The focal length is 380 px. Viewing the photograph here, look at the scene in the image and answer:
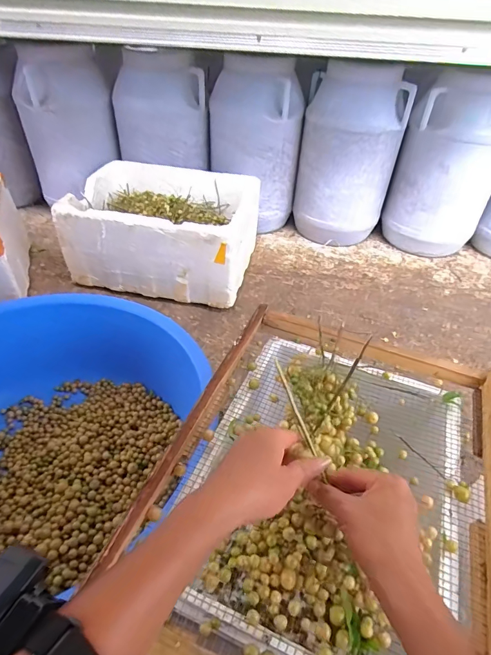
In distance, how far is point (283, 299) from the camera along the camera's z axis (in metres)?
1.391

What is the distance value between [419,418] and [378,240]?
1.227m

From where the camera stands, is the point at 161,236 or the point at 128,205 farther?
the point at 128,205

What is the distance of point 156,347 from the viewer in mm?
1002

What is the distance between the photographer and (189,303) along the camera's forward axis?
135.0 centimetres

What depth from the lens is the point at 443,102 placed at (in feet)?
4.181

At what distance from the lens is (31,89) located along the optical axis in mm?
1196

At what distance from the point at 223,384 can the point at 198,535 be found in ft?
1.299

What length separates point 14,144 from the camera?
1.495 m

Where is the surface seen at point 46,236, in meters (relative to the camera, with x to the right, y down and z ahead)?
(-0.776, -0.353, 1.502)

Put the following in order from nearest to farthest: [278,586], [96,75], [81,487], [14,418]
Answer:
[278,586], [81,487], [14,418], [96,75]

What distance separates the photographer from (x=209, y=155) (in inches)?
60.15

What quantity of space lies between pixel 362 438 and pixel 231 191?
1099 mm

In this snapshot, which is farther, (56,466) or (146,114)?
(146,114)

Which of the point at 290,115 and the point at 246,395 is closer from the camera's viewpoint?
the point at 246,395

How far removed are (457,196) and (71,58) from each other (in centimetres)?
142.9

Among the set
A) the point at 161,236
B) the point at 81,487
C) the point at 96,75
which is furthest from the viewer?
the point at 96,75

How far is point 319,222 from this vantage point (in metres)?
1.611

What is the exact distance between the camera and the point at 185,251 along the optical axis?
3.799 feet

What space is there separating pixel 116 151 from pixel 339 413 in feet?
4.528

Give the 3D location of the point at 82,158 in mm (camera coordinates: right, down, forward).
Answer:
(-613, -632, 1444)

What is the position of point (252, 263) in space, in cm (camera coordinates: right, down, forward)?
(2.9, -25.4, 152.6)

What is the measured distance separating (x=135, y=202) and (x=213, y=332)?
56.7cm
